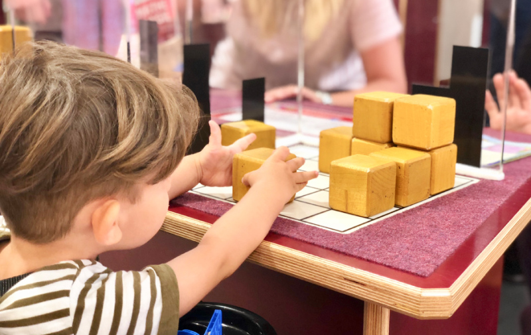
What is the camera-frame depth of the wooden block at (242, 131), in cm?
104.6
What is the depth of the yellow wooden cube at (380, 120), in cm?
89.0
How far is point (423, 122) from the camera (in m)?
0.845
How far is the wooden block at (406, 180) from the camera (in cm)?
82.4
